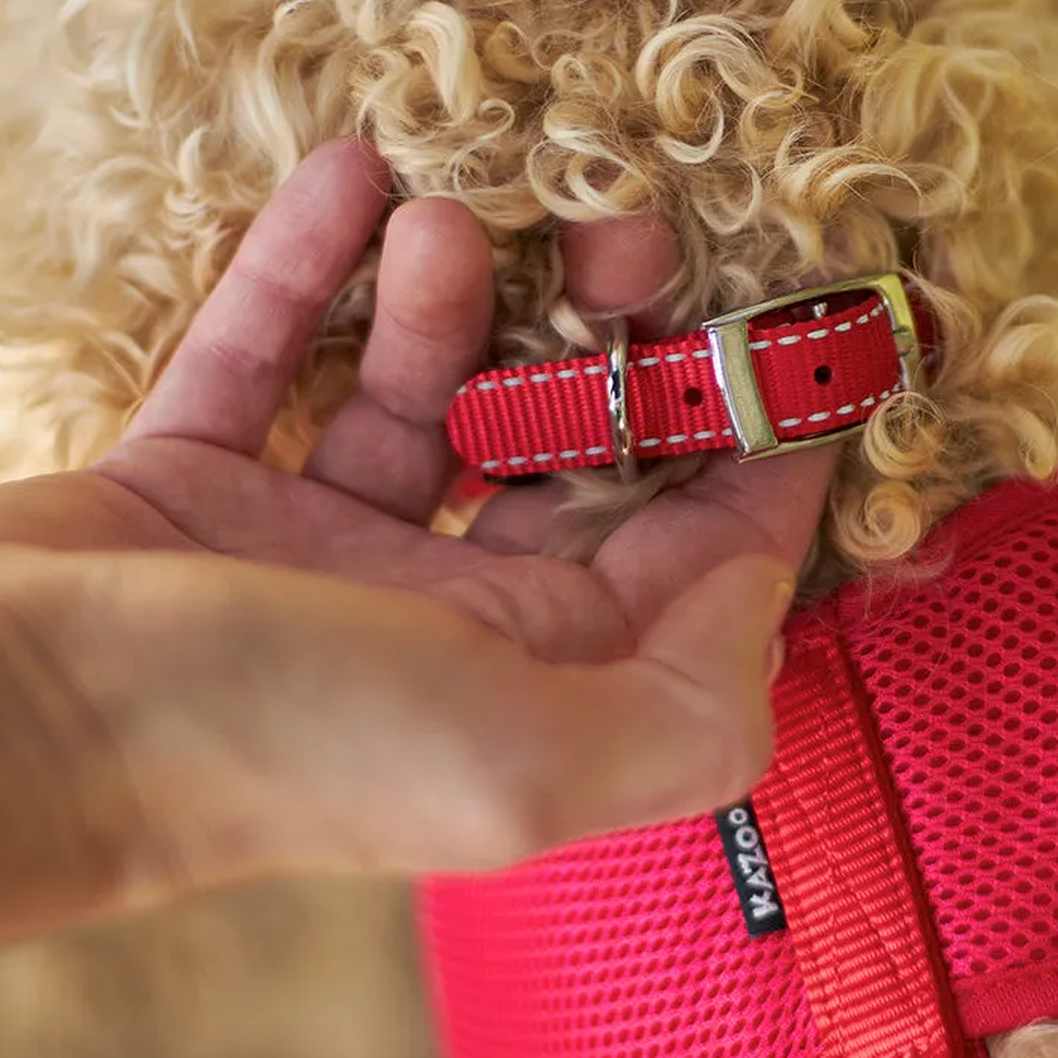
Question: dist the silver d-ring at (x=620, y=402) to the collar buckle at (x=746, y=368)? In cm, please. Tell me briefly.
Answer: That's roughly 2.0 cm.

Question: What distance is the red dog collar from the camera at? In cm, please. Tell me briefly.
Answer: I'd say 40.2 cm.

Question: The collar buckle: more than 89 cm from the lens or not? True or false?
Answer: false

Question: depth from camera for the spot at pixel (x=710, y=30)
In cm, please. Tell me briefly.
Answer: Somewhere near 40.8 cm.

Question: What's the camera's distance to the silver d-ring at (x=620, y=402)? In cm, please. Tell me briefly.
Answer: The depth is 40.2 cm.

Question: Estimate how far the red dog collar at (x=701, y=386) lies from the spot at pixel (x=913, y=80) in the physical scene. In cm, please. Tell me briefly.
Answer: Around 6.0 cm, point to point.

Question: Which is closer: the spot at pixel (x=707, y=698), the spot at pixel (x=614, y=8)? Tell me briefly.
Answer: Closer: the spot at pixel (x=707, y=698)

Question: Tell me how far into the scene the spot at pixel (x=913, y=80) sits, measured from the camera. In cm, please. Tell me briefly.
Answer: About 41.4 cm.

